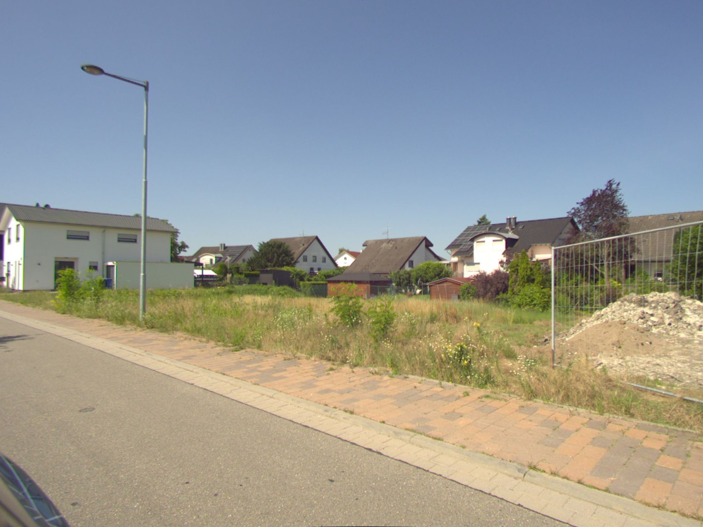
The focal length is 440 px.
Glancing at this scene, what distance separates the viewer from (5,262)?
137ft

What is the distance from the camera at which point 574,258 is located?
33.2 meters

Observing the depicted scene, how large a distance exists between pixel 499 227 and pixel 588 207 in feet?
104

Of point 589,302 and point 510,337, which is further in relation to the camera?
point 589,302

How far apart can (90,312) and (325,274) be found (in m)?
62.7

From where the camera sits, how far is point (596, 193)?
31.7 metres

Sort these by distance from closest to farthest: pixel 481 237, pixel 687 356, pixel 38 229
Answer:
pixel 687 356 → pixel 38 229 → pixel 481 237

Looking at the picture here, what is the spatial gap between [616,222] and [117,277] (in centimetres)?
3947

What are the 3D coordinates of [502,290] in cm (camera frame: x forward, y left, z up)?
(3535, -1234, -212)

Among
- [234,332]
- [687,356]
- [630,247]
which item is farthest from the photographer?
[630,247]

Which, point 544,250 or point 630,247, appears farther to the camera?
point 544,250

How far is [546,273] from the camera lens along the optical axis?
38.4 m

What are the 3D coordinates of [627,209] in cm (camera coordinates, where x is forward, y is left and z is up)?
(2911, -1873, 355)

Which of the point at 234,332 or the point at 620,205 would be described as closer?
the point at 234,332

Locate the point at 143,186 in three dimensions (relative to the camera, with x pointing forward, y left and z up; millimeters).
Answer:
(11936, 5572, 2000)

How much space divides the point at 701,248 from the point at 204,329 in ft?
91.2

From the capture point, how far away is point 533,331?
19.4 metres

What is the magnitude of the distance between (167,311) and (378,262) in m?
61.2

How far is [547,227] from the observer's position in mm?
56049

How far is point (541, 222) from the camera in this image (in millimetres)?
57740

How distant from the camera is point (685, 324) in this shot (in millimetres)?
11570

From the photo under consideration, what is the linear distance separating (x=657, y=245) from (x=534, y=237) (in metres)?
13.8

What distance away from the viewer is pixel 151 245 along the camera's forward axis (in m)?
43.6
